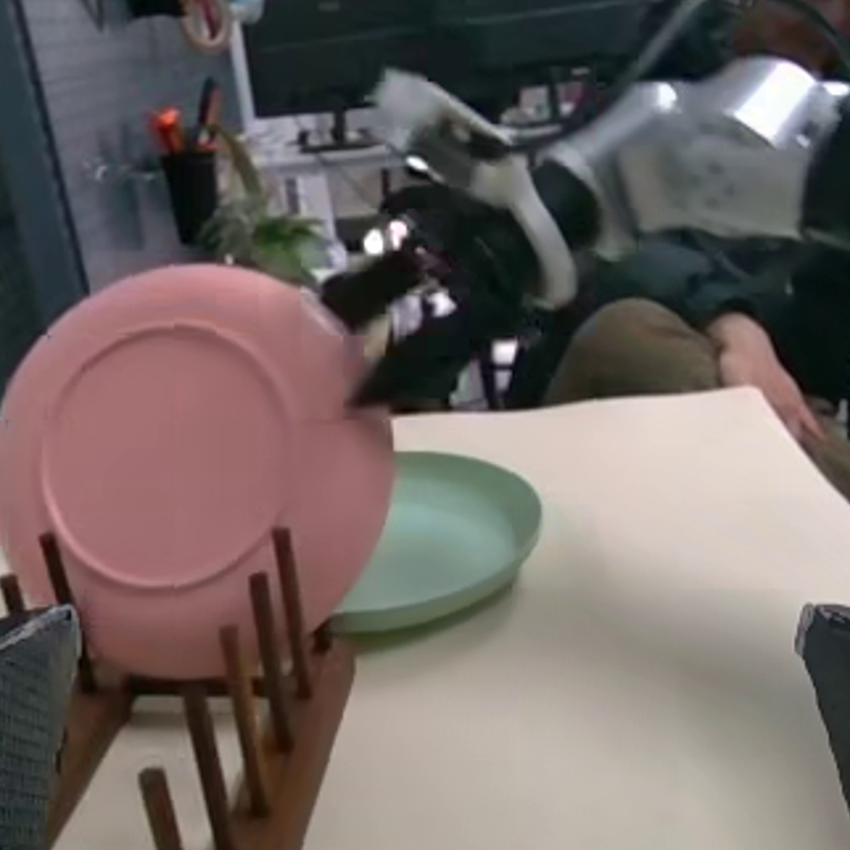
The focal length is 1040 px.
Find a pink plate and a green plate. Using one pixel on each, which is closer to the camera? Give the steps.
Pink plate: at (175, 426), depth ≈ 44.6 cm
Green plate: at (463, 526), depth ≈ 58.7 cm
Compare the depths: 44.6 < 58.7
Closer: pink plate
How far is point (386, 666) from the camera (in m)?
0.48
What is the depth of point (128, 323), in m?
0.45
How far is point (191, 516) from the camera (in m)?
0.44
